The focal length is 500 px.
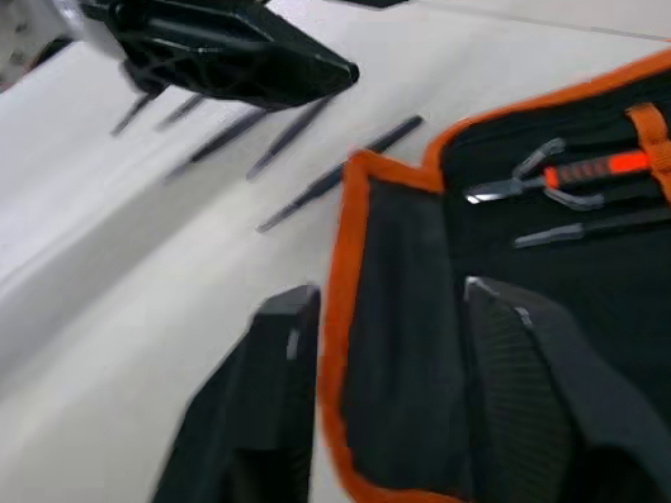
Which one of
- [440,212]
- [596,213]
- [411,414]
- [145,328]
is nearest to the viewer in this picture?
[411,414]

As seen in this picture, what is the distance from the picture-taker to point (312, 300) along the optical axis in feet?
0.283

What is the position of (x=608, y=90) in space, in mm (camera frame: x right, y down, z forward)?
(129, -76, 231)

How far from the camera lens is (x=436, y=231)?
0.219 m

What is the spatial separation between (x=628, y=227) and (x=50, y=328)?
0.299 metres

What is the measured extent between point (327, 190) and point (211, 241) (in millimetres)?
73

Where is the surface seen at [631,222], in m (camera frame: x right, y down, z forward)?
(0.115, -0.011, 0.188)

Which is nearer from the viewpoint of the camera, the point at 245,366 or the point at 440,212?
the point at 245,366

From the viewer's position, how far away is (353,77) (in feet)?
0.445

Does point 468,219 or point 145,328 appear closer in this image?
point 468,219

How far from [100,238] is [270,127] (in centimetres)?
13.6

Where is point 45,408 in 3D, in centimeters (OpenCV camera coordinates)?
(-14.4, 7.8, 24.5)

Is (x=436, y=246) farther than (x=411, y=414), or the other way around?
(x=436, y=246)

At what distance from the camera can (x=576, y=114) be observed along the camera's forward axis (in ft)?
0.755

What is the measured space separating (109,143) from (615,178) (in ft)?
1.278

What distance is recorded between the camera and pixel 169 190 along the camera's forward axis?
1.117ft

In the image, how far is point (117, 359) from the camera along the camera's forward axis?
0.250 meters

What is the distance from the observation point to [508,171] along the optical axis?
225 millimetres

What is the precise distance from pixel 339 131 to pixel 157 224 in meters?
0.130

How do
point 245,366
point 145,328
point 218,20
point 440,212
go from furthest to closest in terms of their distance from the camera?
1. point 145,328
2. point 440,212
3. point 218,20
4. point 245,366

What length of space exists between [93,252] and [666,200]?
31.7 centimetres

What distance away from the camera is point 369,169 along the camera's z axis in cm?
23.4

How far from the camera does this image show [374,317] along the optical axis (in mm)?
193
